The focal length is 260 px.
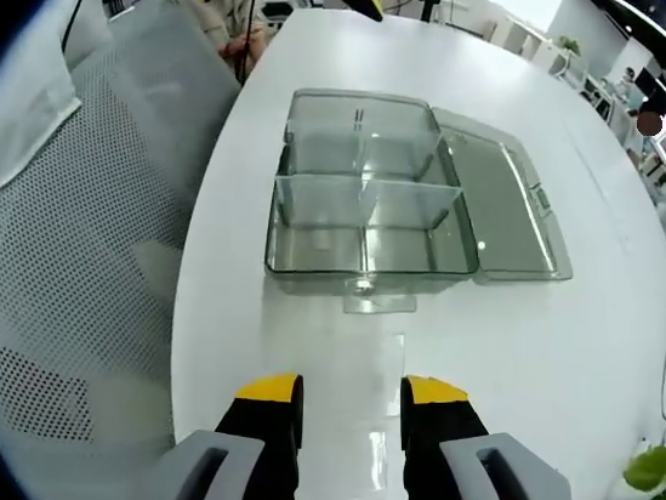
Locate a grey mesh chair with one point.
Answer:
[86, 271]

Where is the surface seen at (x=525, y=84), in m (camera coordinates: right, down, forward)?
(0.438, -0.402, 0.378)

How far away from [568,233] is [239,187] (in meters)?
0.34

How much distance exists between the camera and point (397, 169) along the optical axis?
0.20 m

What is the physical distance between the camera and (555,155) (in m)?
0.26

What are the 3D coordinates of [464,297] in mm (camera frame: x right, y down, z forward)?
(94, 34, 165)

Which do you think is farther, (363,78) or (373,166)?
(363,78)

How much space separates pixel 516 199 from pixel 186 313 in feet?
0.90

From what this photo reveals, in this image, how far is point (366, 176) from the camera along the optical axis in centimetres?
20.4

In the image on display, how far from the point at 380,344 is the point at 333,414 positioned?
0.05 m

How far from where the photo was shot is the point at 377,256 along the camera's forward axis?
0.570 feet

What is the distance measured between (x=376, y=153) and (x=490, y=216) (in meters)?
0.10

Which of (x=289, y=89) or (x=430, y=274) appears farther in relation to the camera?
(x=289, y=89)

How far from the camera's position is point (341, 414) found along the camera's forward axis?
0.431 feet

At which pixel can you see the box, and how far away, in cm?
(370, 203), 15.9 cm

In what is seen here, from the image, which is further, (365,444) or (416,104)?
(416,104)

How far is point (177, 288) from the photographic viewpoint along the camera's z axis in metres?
0.16

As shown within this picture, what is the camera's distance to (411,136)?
0.540 ft

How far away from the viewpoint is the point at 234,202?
190 mm
